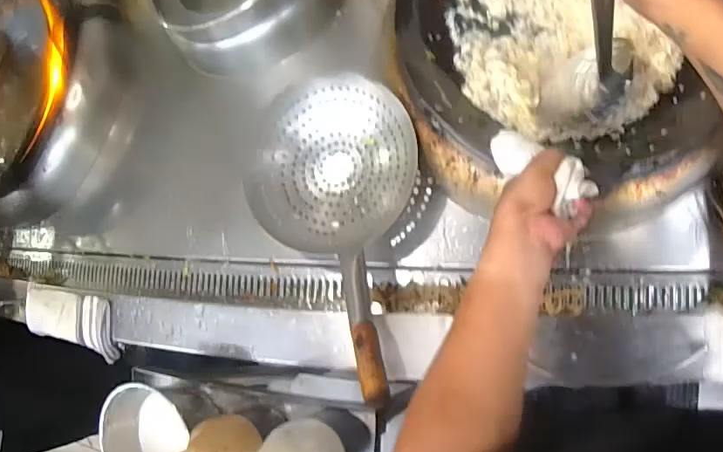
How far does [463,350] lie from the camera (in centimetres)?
41.4

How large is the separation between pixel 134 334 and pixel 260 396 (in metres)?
0.243

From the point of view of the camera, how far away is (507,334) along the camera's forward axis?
0.418 m

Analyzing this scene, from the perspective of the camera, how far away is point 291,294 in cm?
83.1

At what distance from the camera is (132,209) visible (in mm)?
953

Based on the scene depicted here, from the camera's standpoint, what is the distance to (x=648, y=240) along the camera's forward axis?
838 millimetres

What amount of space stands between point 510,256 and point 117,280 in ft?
2.485

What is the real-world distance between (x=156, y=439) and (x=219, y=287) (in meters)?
0.269

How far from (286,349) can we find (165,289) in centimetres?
28.1

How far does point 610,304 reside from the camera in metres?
0.686

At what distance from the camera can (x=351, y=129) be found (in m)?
0.787

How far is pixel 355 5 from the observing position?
3.023 feet

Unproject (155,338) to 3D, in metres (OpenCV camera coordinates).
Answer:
(-0.335, 0.170, 0.803)

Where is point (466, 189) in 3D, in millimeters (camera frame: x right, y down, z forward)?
(138, -49, 706)

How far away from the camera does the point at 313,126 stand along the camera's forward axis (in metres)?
0.804

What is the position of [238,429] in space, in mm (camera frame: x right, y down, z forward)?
(-160, 239, 610)
